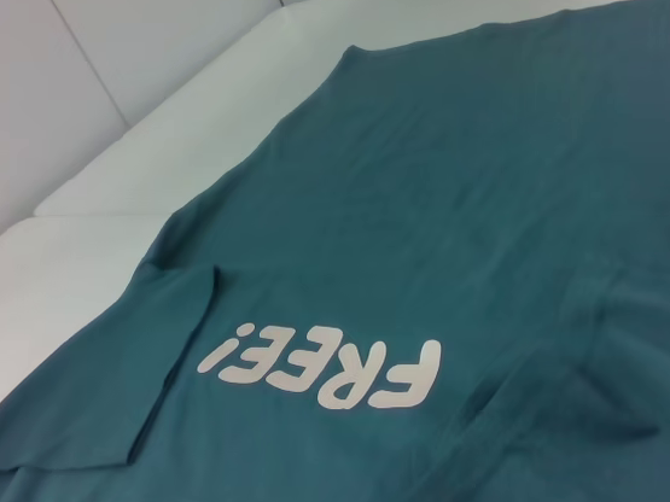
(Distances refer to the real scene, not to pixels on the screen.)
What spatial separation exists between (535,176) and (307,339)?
0.198m

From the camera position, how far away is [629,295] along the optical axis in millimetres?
387

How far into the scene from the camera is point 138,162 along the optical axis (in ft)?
3.033

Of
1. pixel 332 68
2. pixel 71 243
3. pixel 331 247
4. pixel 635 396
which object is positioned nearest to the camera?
pixel 635 396

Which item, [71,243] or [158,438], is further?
[71,243]

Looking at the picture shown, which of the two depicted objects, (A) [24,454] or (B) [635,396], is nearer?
(B) [635,396]

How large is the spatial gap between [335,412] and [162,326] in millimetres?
205

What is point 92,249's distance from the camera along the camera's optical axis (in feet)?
2.475

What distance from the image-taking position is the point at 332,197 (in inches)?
24.51

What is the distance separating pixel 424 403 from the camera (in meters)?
0.385

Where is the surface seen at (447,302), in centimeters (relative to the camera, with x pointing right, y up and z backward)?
(6.8, -3.1, -44.5)

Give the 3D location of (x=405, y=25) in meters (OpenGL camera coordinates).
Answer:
(0.088, 0.283, -0.920)

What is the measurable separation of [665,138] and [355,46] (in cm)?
49.9

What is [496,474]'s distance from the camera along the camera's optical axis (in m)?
0.325

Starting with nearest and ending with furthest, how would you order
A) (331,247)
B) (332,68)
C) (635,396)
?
1. (635,396)
2. (331,247)
3. (332,68)

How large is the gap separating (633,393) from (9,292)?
2.055ft

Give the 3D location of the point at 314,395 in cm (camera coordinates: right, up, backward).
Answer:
(-1.2, -8.4, -42.7)

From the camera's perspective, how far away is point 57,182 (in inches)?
39.62

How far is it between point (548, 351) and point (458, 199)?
7.19 inches

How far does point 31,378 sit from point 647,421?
1.473ft

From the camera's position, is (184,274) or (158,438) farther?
(184,274)

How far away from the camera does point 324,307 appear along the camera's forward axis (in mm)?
495

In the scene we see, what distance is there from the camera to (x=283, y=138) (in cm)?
78.2
